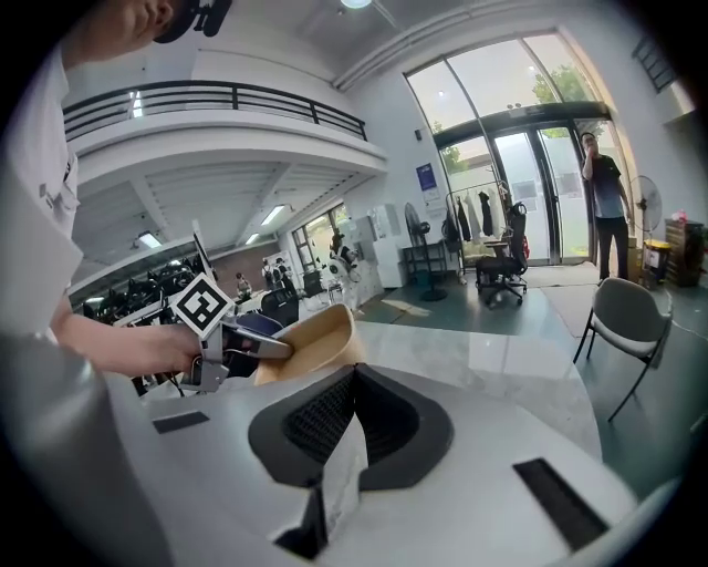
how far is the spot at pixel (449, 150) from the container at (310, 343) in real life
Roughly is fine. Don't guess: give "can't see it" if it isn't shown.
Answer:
That's roughly 3.9 metres.
